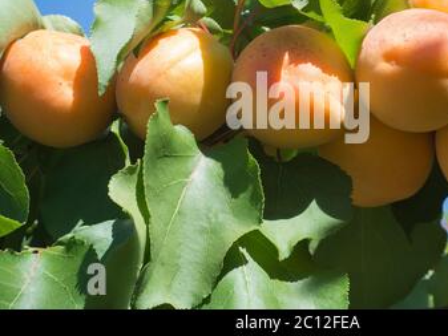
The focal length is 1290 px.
| depth to the green leaf at (192, 211) (meters) | 0.478 |
| point (340, 104) distance to camera (meters) | 0.504 |
| depth of point (130, 276) (meters) | 0.498 |
| the apricot at (420, 69) z distance from camera (meters) | 0.494 |
| the green leaf at (192, 211) distance from the apricot at (420, 69) (meters) | 0.103 |
| point (177, 16) distance to camera (meters) | 0.527 |
| est. distance point (103, 98) to point (130, 276) (meters) | 0.079 |
| viewer distance to point (103, 98) (meters) | 0.531 |
